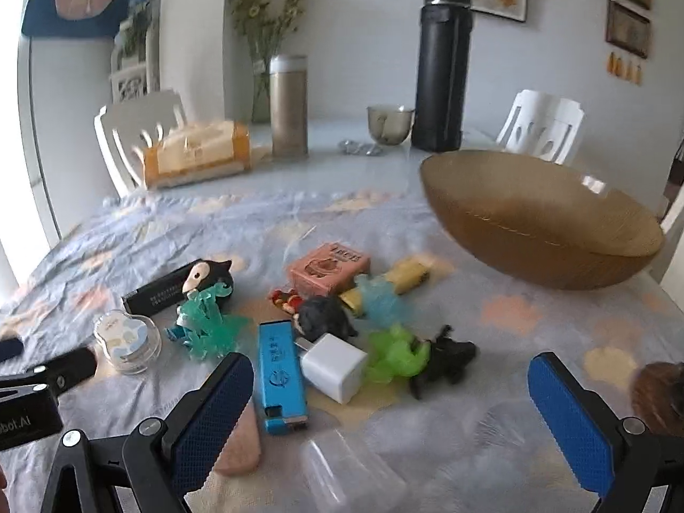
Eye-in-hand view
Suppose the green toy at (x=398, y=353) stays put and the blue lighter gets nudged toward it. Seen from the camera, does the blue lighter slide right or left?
right
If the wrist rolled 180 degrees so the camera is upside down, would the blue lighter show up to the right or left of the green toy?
right
